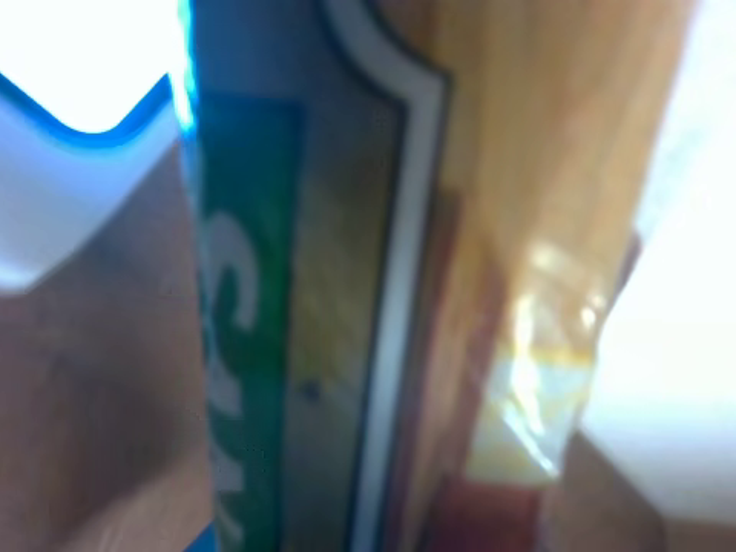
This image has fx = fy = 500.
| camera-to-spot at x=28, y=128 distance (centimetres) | 11.8 |
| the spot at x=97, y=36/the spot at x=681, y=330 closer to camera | spot at x=97, y=36 |
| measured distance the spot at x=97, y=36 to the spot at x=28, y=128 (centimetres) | 3.0 |
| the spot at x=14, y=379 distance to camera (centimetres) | 15.9 |
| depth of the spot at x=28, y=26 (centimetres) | 11.8 |
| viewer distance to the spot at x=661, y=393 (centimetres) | 40.6 |
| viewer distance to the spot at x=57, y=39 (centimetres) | 12.1 |
